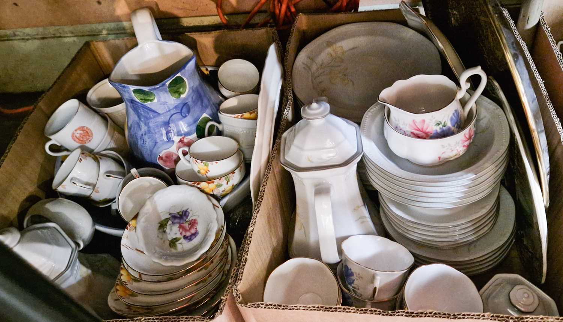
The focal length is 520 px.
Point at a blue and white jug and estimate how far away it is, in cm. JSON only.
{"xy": [162, 95], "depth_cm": 69.6}
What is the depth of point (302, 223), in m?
0.685
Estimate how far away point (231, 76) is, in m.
0.856
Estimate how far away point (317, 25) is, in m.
0.876
